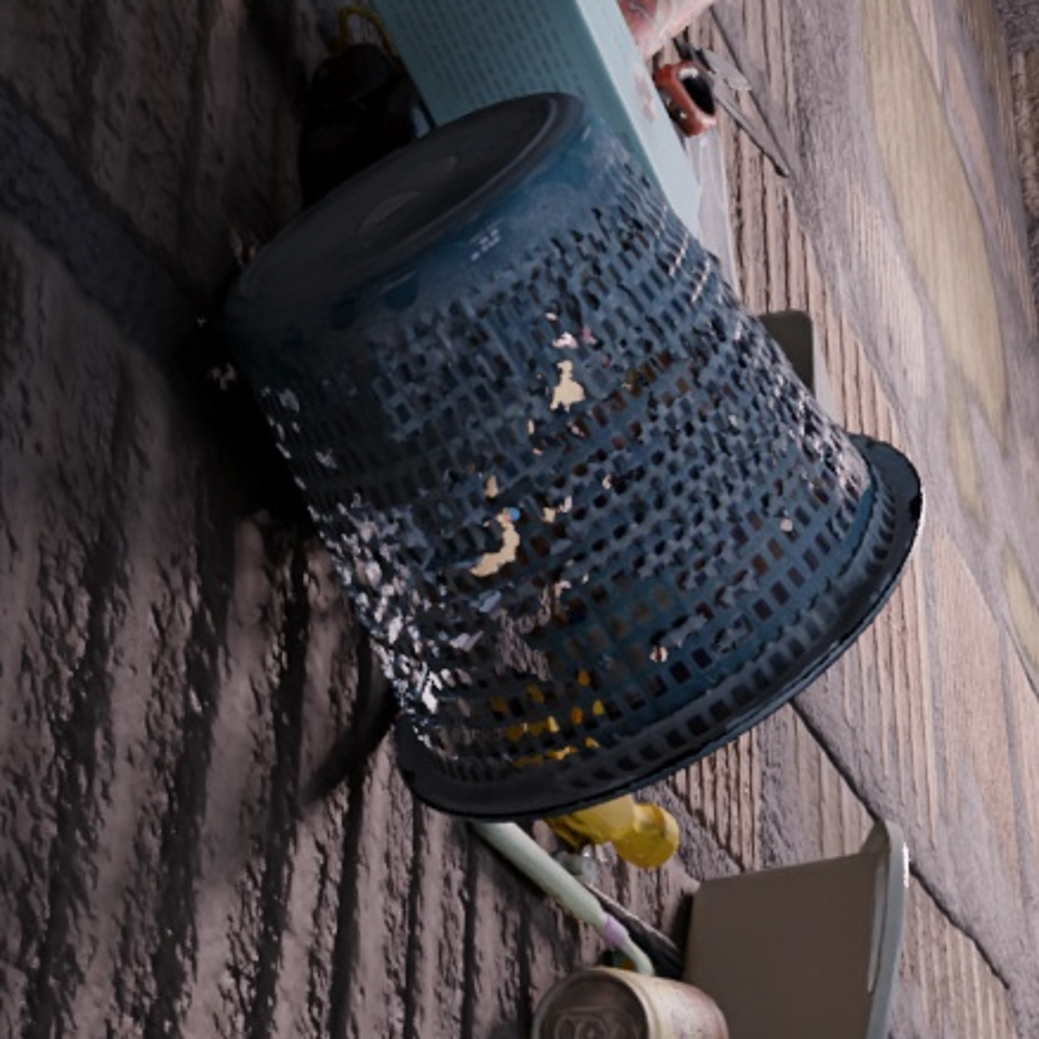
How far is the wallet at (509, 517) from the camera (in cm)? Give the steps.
Edges: (557, 361), (497, 574)
Real size ≈ 9.7 cm
Size in the image = √((557 - 497)² + (574 - 361)²) = 221 px
Focal length ≈ 2180 px
Distance = focal length × real size / size in the image = 2180 × 9.7 / 221 = 95.7 cm
